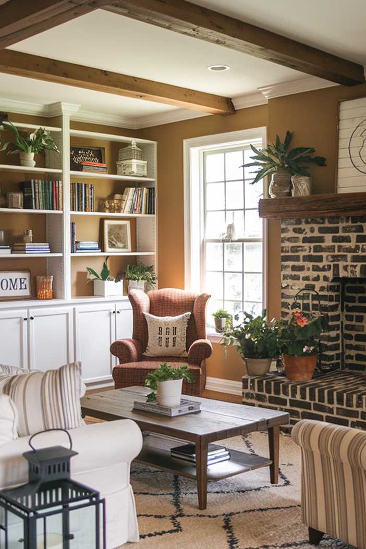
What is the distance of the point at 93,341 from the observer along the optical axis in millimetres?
6755

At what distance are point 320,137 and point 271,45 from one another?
51.1 inches

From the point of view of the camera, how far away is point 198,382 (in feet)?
18.7

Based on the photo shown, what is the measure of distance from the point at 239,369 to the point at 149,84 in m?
2.69

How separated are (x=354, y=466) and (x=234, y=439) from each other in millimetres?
2235

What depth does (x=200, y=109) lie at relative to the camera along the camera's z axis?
6.28 m

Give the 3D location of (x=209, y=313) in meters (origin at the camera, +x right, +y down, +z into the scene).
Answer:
(0.27, 0.39, 6.97)

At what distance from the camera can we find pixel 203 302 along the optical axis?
6.26 metres

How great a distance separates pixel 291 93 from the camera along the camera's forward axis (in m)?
5.73

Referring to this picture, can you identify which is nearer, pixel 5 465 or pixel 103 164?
pixel 5 465

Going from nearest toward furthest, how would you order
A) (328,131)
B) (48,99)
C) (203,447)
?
(203,447) < (328,131) < (48,99)

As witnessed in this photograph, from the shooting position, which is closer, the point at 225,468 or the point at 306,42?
the point at 225,468

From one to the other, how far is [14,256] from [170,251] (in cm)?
167

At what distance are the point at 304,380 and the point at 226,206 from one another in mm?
2229

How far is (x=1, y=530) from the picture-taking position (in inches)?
107

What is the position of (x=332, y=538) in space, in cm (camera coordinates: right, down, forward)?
(71, 125, 333)

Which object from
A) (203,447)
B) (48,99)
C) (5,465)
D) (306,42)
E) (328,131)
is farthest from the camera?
(48,99)

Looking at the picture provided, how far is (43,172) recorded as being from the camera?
6618mm

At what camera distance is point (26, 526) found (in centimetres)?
253

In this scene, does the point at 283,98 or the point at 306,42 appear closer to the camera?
the point at 306,42

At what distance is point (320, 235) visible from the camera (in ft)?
18.2

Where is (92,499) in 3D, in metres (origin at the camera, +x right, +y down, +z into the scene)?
(-0.35, 0.87, 2.71)

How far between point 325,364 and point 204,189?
2349mm
